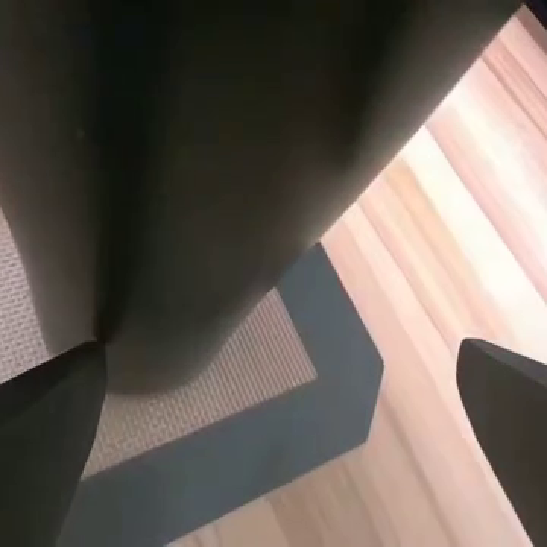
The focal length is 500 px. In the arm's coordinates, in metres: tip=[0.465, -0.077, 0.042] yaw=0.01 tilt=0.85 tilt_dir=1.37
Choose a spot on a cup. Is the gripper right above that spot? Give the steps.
Cup: at (198, 181)
Spot straight below the gripper: (236, 409)
Error right in the picture ≈ -0.028 m
Error up in the picture ≈ 0.003 m
Picture right, in the arm's axes = (cos(yaw), sin(yaw)) = (cos(0.01), sin(0.01)) = (1.000, 0.010)
Picture up, in the arm's axes = (-sin(yaw), cos(yaw)) = (-0.010, 1.000)
Move = error right × picture right + error up × picture up = -0.028 × (1.000, 0.010) + 0.003 × (-0.010, 1.000) = (-0.028, 0.003) m
New position = tip + move = (0.465, -0.077) + (-0.028, 0.003) = (0.437, -0.074) m
Distance to move = √((-0.028)² + 0.003²) = 0.028 m
Lined up (within 0.02 m)? 0.028 ≥ 0.02, so no
